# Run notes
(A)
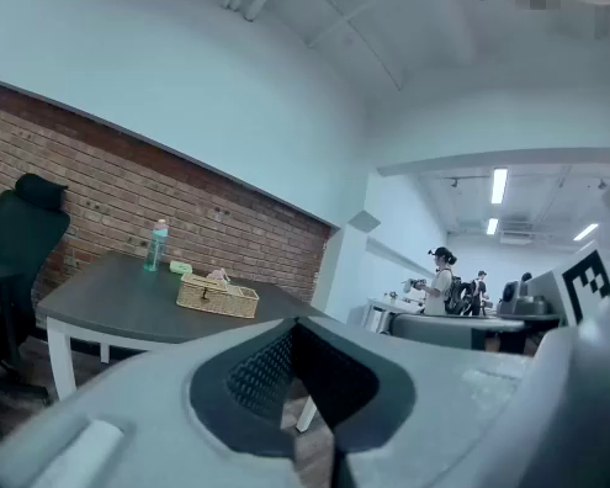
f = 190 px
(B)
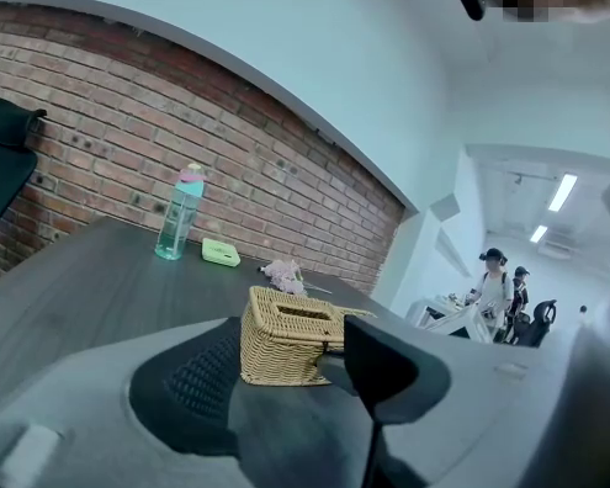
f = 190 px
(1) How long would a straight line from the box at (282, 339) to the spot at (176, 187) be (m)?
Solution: 0.46 m
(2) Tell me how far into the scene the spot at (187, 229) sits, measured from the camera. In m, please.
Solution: 0.48 m
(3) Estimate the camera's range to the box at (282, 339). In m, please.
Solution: 0.23 m
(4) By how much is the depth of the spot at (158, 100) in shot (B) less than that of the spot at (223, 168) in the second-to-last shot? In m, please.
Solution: 0.62 m
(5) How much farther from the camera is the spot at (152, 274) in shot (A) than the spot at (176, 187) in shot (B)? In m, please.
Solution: 0.34 m
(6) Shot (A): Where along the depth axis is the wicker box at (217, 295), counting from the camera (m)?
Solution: 0.66 m
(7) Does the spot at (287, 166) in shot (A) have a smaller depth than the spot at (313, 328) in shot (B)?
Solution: No
